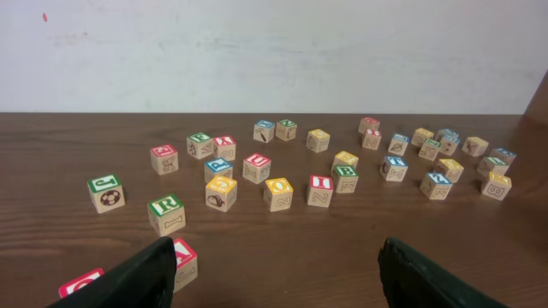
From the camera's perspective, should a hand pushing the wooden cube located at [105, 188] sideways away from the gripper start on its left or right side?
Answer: Right.
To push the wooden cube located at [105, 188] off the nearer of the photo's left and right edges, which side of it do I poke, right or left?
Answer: Right.
